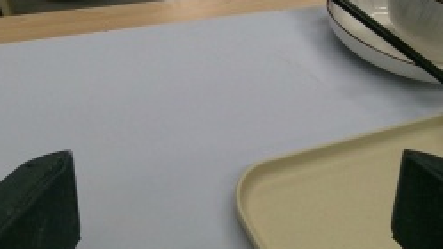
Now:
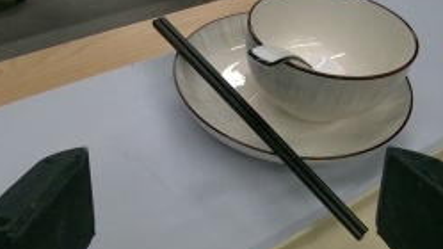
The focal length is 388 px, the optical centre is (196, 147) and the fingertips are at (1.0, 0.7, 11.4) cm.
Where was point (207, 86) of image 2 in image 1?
[356, 21]
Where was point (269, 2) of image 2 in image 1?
out of view
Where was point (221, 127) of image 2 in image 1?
[371, 44]
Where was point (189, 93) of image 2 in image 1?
[343, 23]
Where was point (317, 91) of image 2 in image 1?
out of view
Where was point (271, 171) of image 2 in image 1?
[401, 87]
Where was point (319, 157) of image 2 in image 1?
out of view
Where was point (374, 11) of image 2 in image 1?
out of view
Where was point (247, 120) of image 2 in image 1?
[391, 42]
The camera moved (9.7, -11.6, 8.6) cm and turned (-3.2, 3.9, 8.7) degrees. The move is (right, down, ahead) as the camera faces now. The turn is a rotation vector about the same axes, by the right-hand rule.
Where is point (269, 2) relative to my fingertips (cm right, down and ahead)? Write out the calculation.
Same point in image 1: out of view, so can't triangulate
Depth ≈ 28.6 cm
Right of the camera = (x − centre x) × depth / focal length = (269 − 196) × 28.6 / 388 = 5.4 cm
Down from the camera = (y − centre y) × depth / focal length = (2 − 147) × 28.6 / 388 = -10.7 cm
From the fingertips = (right, down, depth) − fingertips = (5.4, -10.7, 28.6) − (1.0, 0.7, 11.4) = (4.4, -11.4, 17.2) cm
Would closing now pinch that exact spot? no
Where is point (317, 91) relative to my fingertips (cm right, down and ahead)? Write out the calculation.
Same point in image 1: out of view, so can't triangulate
Depth ≈ 23.5 cm
Right of the camera = (x − centre x) × depth / focal length = (317 − 196) × 23.5 / 388 = 7.3 cm
Down from the camera = (y − centre y) × depth / focal length = (91 − 147) × 23.5 / 388 = -3.4 cm
From the fingertips = (right, down, depth) − fingertips = (7.3, -3.4, 23.5) − (1.0, 0.7, 11.4) = (6.3, -4.1, 12.1) cm
Would closing now pinch that exact spot? no
